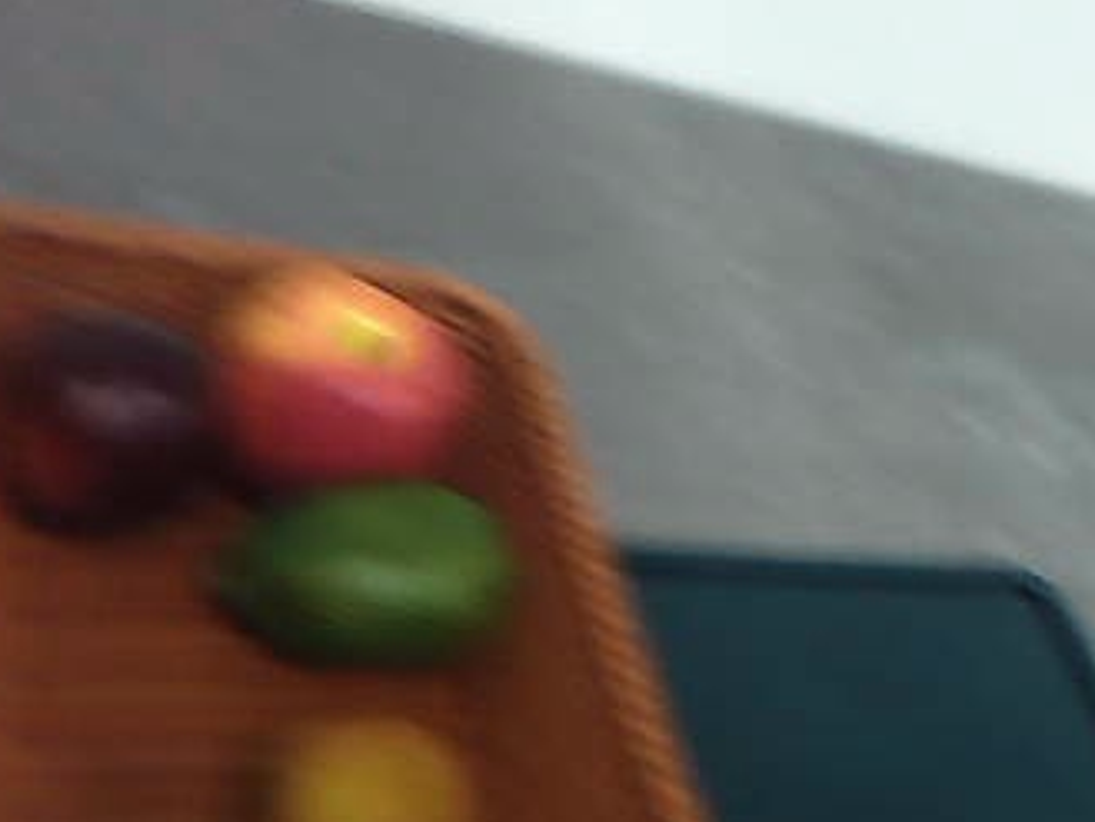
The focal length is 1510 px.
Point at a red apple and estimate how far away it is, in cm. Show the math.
Location: (347, 377)
Edges: (215, 387), (467, 359)
Size in the image = √((467 − 215)² + (387 − 359)²) = 254 px
Actual size ≈ 7.5 cm
Depth = focal length × actual size / size in the image = 1510 × 7.5 / 254 = 44.6 cm
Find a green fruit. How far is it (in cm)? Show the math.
Location: (374, 570)
Edges: (221, 575), (514, 575)
Size in the image = 514 − 221 = 293 px
Actual size ≈ 8.2 cm
Depth = focal length × actual size / size in the image = 1510 × 8.2 / 293 = 42.3 cm
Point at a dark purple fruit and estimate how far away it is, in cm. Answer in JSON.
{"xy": [108, 417], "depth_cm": 41.3}
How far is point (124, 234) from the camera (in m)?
0.461
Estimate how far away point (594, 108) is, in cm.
77.9
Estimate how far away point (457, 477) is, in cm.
50.6
